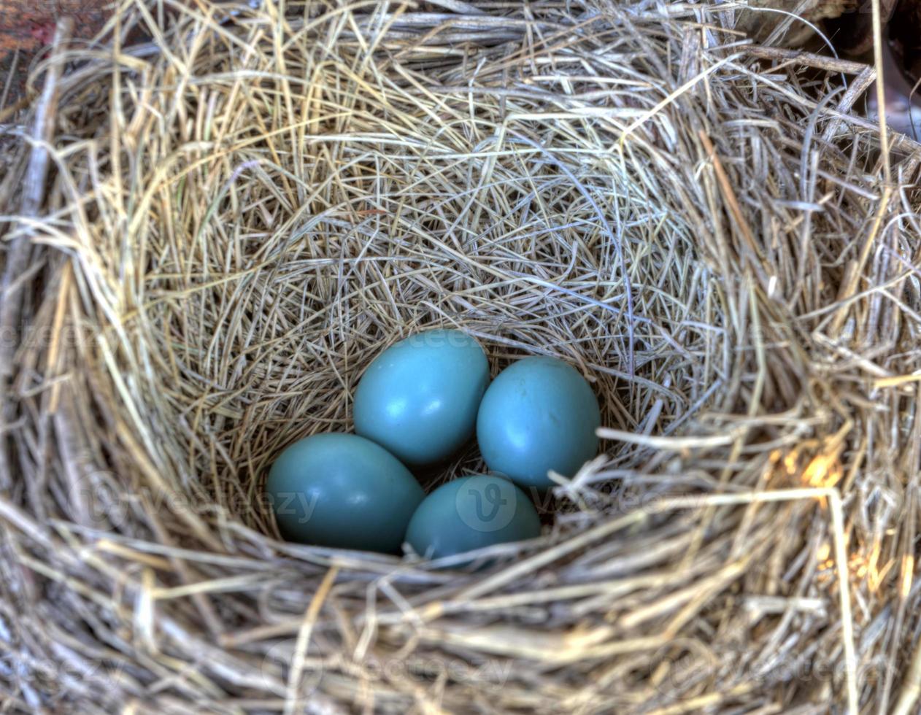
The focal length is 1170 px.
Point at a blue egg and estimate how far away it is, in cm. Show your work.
Location: (343, 494)
Edges: (269, 478), (414, 509)
Span in pixels = √((414 − 269)² + (509 − 478)²) = 148 px
Actual span ≈ 2.6 cm
Depth = focal length × actual span ÷ span in pixels = 1170 × 2.6 ÷ 148 = 20.6 cm
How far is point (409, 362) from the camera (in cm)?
21.9
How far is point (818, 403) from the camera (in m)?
0.18
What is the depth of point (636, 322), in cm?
22.7
